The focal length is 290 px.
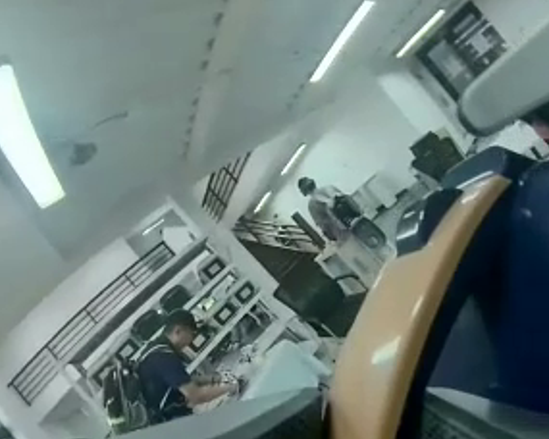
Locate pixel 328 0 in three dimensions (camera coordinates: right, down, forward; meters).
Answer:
(0.439, -2.386, 2.790)

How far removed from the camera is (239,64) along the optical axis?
2918 mm

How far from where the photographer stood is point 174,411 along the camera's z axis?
5.365ft

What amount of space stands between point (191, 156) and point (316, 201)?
168.6cm

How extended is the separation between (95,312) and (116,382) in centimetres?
704.3

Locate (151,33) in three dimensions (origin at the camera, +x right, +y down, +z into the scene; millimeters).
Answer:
(-902, -1265, 1893)

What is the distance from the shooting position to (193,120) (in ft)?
10.738

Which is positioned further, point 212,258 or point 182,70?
point 212,258

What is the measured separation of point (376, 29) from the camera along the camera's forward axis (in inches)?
164.31

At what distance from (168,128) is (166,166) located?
0.709 metres

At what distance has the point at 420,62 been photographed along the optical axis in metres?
5.384

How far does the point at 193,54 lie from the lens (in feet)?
7.805

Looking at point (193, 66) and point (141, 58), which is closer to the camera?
point (141, 58)

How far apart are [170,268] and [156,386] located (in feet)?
5.055

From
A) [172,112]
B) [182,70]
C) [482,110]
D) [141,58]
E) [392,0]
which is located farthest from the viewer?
[392,0]

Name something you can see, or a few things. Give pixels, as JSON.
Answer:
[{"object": "tan handle", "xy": [376, 424]}]

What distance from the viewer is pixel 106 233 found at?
3285 millimetres

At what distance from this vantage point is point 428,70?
5.367 meters
